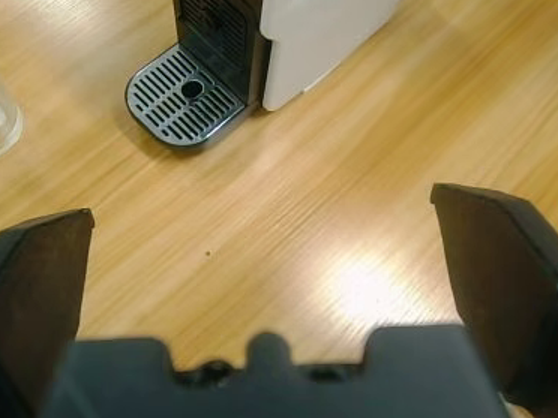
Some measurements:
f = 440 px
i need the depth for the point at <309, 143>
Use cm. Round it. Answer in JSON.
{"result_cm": 41}

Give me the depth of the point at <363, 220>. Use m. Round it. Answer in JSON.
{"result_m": 0.39}

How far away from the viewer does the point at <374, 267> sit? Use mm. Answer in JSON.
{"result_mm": 375}

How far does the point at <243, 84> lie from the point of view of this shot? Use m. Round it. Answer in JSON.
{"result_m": 0.36}

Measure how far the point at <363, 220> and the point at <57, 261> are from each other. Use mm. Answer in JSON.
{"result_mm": 314}

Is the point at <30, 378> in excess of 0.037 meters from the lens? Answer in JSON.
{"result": true}

